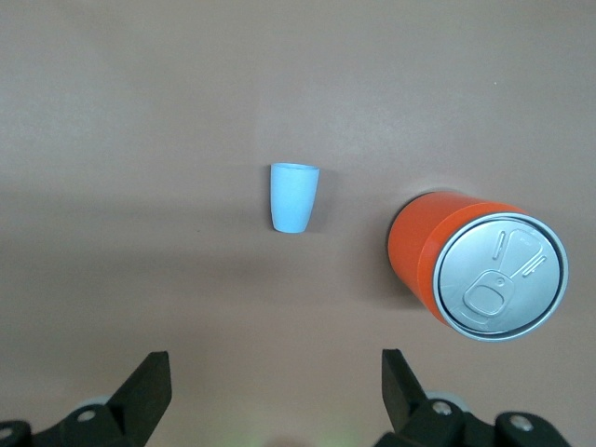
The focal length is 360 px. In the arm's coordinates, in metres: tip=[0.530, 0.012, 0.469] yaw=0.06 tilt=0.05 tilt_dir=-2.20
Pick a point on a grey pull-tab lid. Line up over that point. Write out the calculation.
Grey pull-tab lid: pixel (483, 271)
Where the gripper would land: (299, 221)
Gap right in the picture ≈ 0.226 m
Gap up in the picture ≈ -0.041 m
Picture right, in the arm's axes = (cos(yaw), sin(yaw)) = (cos(0.06), sin(0.06)) = (0.998, 0.060)
Picture up, in the arm's axes = (-sin(yaw), cos(yaw)) = (-0.060, 0.998)
Move = gap right * picture right + gap up * picture up = 0.226 * (0.998, 0.060) + (-0.041) * (-0.060, 0.998) = (0.228, -0.027) m
Target = tip + move = (0.530, 0.012) + (0.228, -0.027) = (0.758, -0.015) m
Length of the move = sqrt(0.228^2 + (-0.027)^2) = 0.230 m
Lined up already (within 0.02 m)? 0.230 >= 0.02, so no
